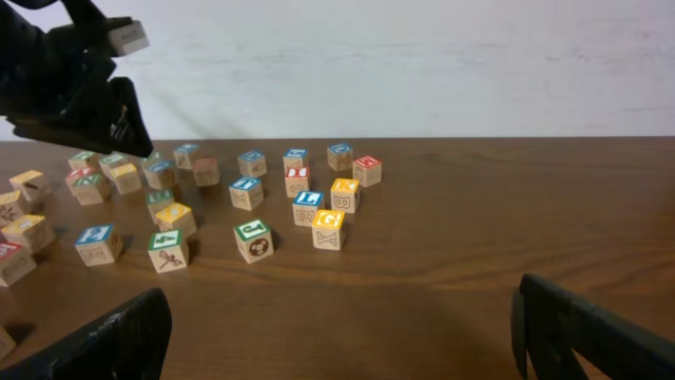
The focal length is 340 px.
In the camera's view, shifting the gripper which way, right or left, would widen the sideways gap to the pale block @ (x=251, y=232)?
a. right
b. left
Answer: a
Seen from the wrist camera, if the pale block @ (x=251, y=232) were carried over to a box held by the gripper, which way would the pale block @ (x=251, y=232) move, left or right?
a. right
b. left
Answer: a
